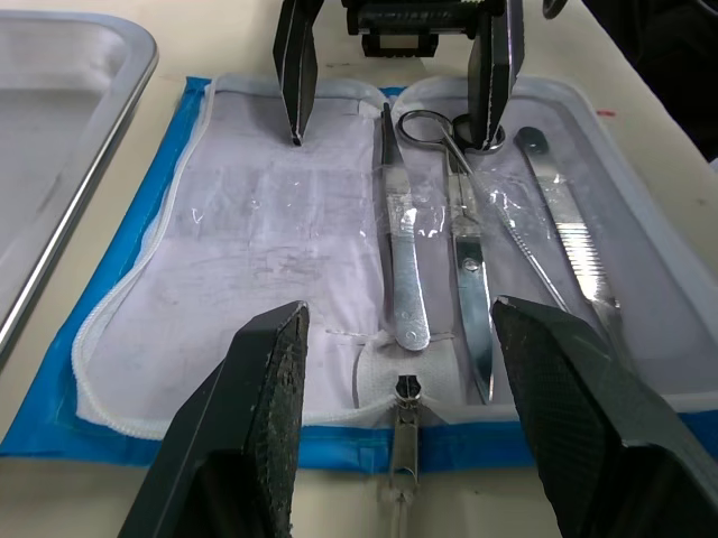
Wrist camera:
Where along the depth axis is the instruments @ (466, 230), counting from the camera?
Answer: About 0.150 m
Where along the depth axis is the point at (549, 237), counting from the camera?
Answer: About 0.148 m
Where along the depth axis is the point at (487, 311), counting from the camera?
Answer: About 0.130 m
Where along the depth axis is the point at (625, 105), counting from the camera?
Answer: About 0.205 m
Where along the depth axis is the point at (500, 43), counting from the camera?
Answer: About 0.160 m
